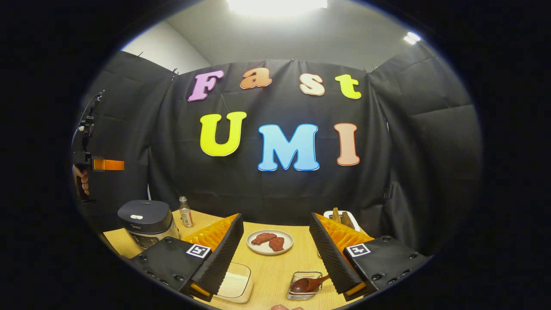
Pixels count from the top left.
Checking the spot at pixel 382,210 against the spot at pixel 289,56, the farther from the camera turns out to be the spot at pixel 289,56.
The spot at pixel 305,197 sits 75.7 cm from the camera.
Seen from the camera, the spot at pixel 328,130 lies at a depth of 79.6 cm.
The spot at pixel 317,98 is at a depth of 82.3 cm.
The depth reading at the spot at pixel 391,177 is 68.3 cm.
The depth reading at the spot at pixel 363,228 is 68.7 cm.
